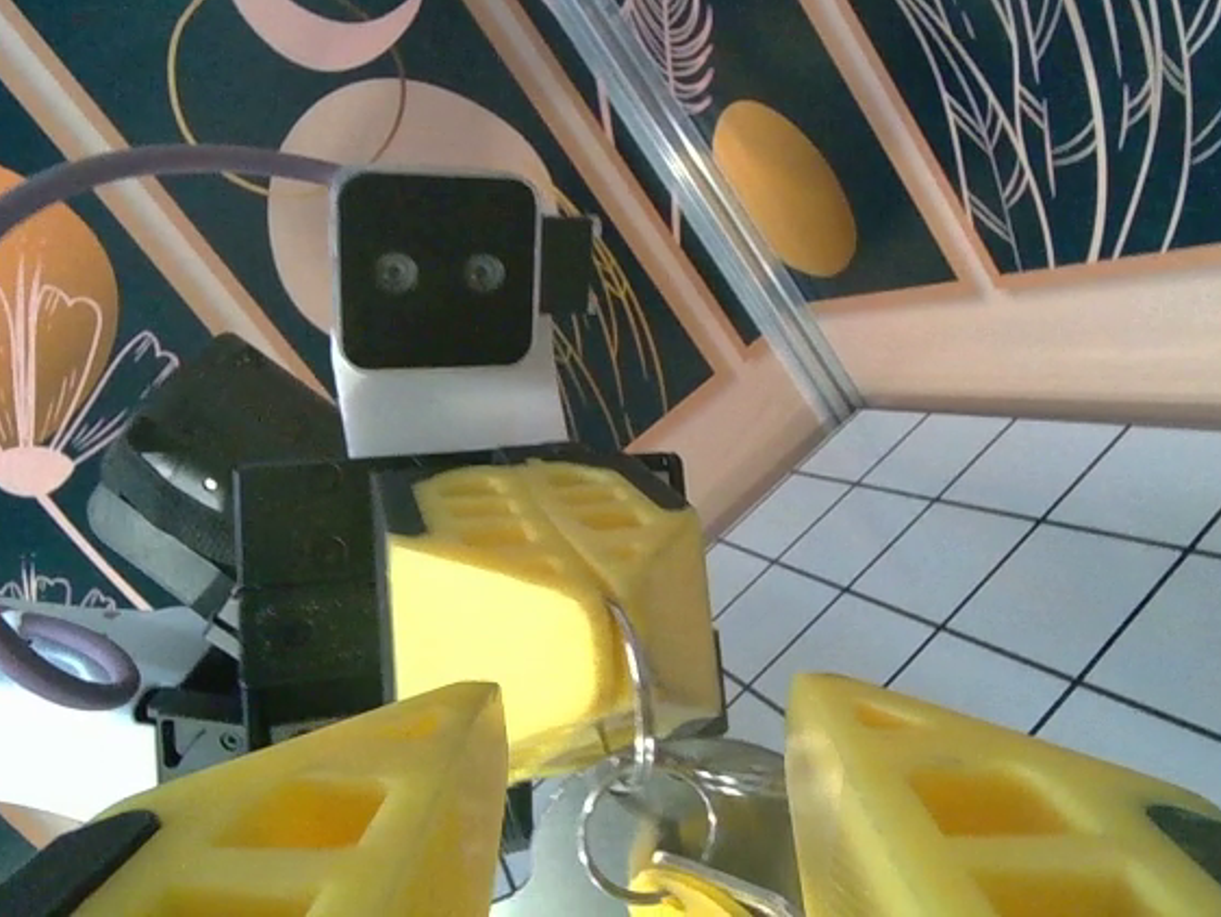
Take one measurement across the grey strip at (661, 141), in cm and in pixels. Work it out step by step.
Actual size ≈ 5.3 cm
Opposite edges: (645, 153), (692, 122)
Size in the image = √((692 − 645)² + (153 − 122)²) = 56 px
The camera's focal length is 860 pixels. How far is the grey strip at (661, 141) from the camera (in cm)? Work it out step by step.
Distance from the camera = focal length × actual size ÷ size in the image = 860 × 5.3 ÷ 56 = 81.4 cm
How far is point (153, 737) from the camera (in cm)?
25.6
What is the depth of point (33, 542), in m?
0.67
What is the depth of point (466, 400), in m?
0.19
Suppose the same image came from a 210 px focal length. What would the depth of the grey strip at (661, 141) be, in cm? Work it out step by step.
Distance from the camera = focal length × actual size ÷ size in the image = 210 × 5.3 ÷ 56 = 19.9 cm
